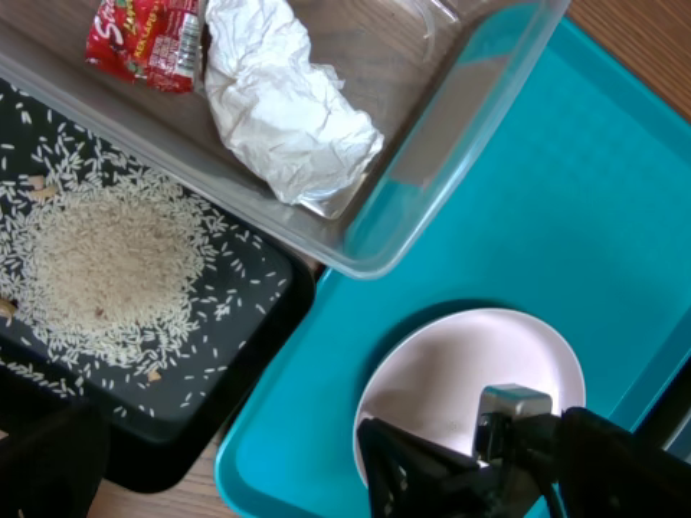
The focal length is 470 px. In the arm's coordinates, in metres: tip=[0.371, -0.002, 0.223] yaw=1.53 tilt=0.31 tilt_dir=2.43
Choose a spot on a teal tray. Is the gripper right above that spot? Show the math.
Teal tray: pixel (601, 228)
Going straight down, the gripper lands at: (266, 239)
Offset right in the picture ≈ 0.254 m
Offset up in the picture ≈ 0.002 m
Picture right, in the arm's axes = (cos(yaw), sin(yaw)) = (cos(1.53), sin(1.53)) = (0.041, 0.999)
Picture up, in the arm's axes = (-sin(yaw), cos(yaw)) = (-0.999, 0.041)
Move = offset right × picture right + offset up × picture up = 0.254 × (0.041, 0.999) + 0.002 × (-0.999, 0.041) = (0.008, 0.254) m
New position = tip + move = (0.371, -0.002) + (0.008, 0.254) = (0.379, 0.252) m
Length of the move = √(0.008² + 0.254²) = 0.254 m
Lined up (within 0.02 m)? 0.254 ≥ 0.02, so no
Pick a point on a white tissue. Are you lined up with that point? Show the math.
White tissue: pixel (307, 141)
Going straight down, the gripper lands at: (266, 239)
Offset right in the picture ≈ 0.020 m
Offset up in the picture ≈ 0.062 m
Picture right, in the arm's axes = (cos(yaw), sin(yaw)) = (cos(1.53), sin(1.53)) = (0.041, 0.999)
Picture up, in the arm's axes = (-sin(yaw), cos(yaw)) = (-0.999, 0.041)
Move = offset right × picture right + offset up × picture up = 0.020 × (0.041, 0.999) + 0.062 × (-0.999, 0.041) = (-0.061, 0.023) m
New position = tip + move = (0.371, -0.002) + (-0.061, 0.023) = (0.310, 0.021) m
Length of the move = √((-0.061)² + 0.023²) = 0.065 m
Lined up (within 0.02 m)? 0.065 ≥ 0.02, so no
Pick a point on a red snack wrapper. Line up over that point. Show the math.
Red snack wrapper: pixel (144, 36)
Going straight down, the gripper lands at: (266, 239)
Offset right in the picture ≈ -0.066 m
Offset up in the picture ≈ 0.118 m
Picture right, in the arm's axes = (cos(yaw), sin(yaw)) = (cos(1.53), sin(1.53)) = (0.041, 0.999)
Picture up, in the arm's axes = (-sin(yaw), cos(yaw)) = (-0.999, 0.041)
Move = offset right × picture right + offset up × picture up = -0.066 × (0.041, 0.999) + 0.118 × (-0.999, 0.041) = (-0.121, -0.061) m
New position = tip + move = (0.371, -0.002) + (-0.121, -0.061) = (0.250, -0.063) m
Length of the move = √((-0.121)² + (-0.061)²) = 0.136 m
Already lined up (within 0.02 m)? 0.136 ≥ 0.02, so no
